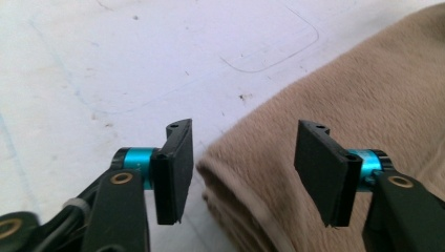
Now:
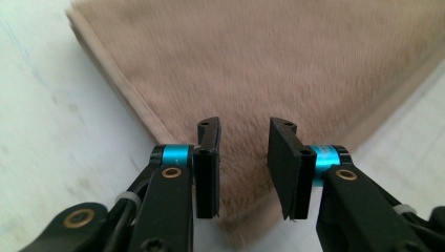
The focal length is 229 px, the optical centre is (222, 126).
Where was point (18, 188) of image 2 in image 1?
[66, 190]
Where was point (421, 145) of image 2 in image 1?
hidden
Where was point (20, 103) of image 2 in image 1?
[65, 118]
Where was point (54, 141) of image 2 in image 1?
[93, 152]
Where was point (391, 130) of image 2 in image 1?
hidden
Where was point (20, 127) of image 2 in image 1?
[65, 139]
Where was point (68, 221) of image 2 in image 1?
on the gripper
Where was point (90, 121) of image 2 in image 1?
[123, 137]
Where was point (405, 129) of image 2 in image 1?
hidden
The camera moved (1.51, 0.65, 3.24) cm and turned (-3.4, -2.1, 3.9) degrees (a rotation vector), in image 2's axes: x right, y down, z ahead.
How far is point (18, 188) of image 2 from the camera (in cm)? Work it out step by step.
In image 1: (66, 190)
Lens distortion: small
Without the rotation = (66, 190) rotated by (3.4, 2.1, -3.9) degrees = (84, 184)
Parallax in x = 84 - 18 = 66 px
Pixels from centre = 84 - 222 = -138 px
Depth = (focal length * move right - pixels from centre * move ahead) / parallax = (229 * 1.51 - (-138) * 3.24) / 66 = (345.79 - (-447.12)) / 66 = 792.91 / 66 = 12.0 cm
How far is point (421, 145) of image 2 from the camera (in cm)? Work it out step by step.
In image 1: hidden, so can't triangulate
Estimated depth: about 15.2 cm
